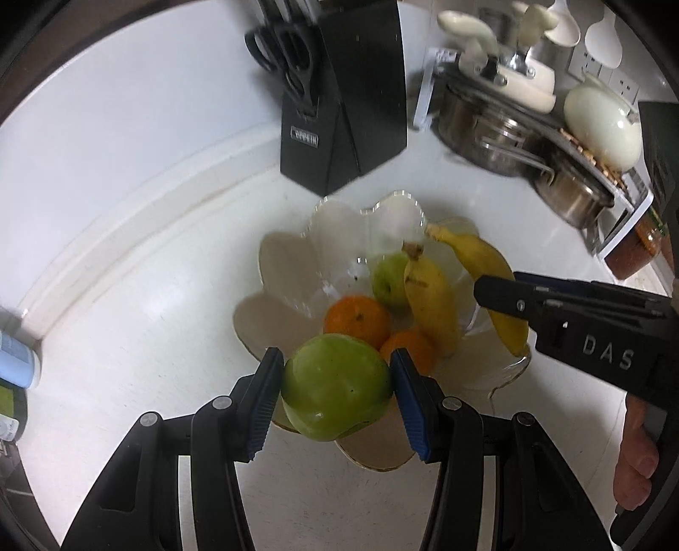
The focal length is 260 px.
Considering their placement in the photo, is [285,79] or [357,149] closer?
[285,79]

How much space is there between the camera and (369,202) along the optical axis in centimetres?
28.5

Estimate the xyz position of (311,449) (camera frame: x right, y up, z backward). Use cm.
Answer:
(-1.8, -11.7, -16.1)

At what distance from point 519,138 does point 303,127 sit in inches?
12.32

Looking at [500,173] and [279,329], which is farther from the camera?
[500,173]

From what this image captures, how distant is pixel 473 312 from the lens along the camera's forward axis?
0.604ft

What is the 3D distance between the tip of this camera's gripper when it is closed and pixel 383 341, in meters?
0.046

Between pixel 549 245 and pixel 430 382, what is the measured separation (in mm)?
339

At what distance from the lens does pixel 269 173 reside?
12.11 inches

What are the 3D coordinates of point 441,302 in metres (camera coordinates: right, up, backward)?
(0.062, -0.009, -0.146)

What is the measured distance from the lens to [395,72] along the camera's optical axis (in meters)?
0.199

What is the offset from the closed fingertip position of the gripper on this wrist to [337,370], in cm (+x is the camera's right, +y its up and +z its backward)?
(0.1, 0.4, 3.9)

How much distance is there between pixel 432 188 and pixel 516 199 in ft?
0.502

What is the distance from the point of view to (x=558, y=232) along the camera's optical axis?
29.0 centimetres

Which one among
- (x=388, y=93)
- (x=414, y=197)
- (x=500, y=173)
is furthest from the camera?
(x=500, y=173)

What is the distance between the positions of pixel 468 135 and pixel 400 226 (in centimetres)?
26.0

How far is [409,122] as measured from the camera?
0.388 meters

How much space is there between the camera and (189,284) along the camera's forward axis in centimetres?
22.7

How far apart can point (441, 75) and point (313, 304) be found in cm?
38.6

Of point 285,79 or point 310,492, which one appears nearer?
point 310,492

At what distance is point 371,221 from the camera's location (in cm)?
20.8

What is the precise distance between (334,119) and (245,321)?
19.1cm

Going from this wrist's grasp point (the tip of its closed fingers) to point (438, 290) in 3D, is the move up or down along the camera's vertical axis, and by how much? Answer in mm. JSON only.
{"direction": "up", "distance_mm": 33}

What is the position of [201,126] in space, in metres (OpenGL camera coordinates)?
(-0.149, 0.177, -0.219)

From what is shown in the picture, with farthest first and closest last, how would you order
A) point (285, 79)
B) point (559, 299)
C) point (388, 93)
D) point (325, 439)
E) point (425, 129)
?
point (425, 129) > point (388, 93) > point (285, 79) > point (325, 439) > point (559, 299)

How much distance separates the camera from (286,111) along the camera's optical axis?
23.1 centimetres

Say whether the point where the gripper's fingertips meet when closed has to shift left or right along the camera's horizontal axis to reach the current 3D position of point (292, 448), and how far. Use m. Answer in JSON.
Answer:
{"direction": "left", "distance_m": 0.032}
